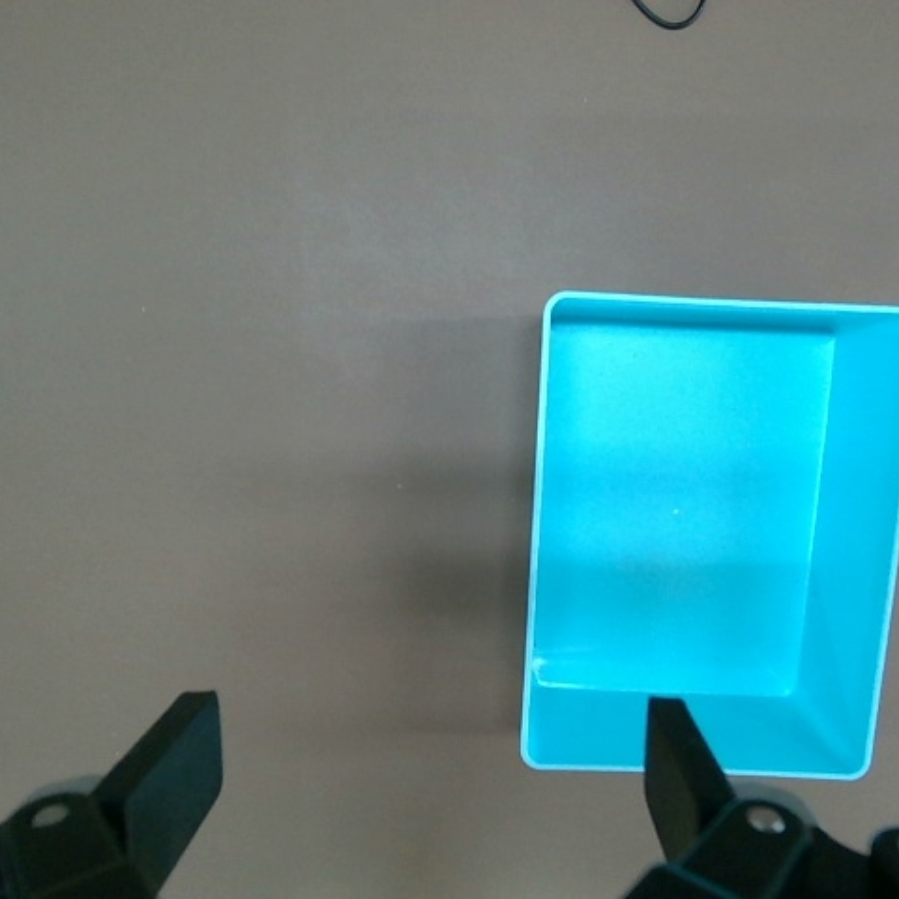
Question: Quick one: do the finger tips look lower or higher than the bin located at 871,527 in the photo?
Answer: The finger tips are lower in the photo.

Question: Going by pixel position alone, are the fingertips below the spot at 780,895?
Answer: No.

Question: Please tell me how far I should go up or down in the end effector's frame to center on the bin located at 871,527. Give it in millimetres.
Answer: Shift 30 millimetres down.

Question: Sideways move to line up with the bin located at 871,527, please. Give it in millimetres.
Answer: Close to 278 millimetres right.

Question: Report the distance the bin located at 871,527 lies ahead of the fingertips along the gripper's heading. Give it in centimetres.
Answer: About 32.8 centimetres, forward only.

